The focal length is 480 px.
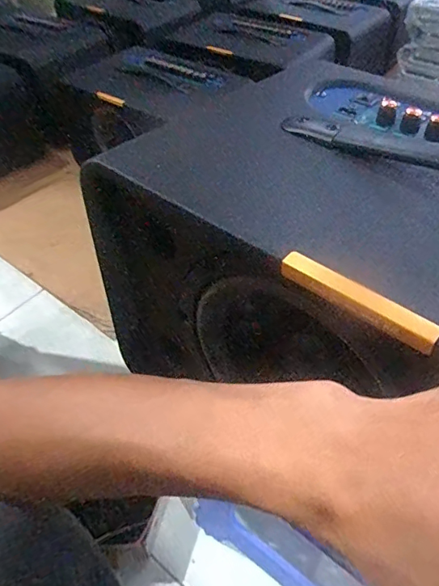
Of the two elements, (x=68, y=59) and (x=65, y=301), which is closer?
(x=65, y=301)

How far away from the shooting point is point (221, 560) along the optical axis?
69.2 cm

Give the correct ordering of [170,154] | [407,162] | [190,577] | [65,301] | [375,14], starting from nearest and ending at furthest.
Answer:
[407,162]
[190,577]
[65,301]
[170,154]
[375,14]

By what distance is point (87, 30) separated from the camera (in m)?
1.322

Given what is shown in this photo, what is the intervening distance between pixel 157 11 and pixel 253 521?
56.34 inches

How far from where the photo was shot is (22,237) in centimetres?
112.7

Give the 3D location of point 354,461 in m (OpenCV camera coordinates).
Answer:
(0.047, 0.058, 0.171)

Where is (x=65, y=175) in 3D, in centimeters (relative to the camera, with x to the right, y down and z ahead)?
(-37.8, -29.3, 120.1)

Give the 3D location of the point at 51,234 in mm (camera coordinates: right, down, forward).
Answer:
(-374, -135, 1110)

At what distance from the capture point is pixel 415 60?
1281 millimetres

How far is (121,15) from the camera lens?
1402mm

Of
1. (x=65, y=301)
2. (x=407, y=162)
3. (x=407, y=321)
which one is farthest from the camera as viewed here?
(x=65, y=301)

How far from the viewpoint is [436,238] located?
301 millimetres

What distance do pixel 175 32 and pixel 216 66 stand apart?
0.488 m

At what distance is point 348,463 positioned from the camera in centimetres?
17.2

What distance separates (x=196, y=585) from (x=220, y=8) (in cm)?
155.4

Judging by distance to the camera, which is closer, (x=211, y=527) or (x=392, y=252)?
(x=392, y=252)

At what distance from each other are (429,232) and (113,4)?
161.6cm

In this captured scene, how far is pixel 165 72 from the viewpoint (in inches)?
45.58

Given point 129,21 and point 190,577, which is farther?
point 129,21

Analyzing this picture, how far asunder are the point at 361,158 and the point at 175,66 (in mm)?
982

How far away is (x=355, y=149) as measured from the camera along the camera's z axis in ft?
1.017

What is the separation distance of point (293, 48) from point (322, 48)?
87 millimetres
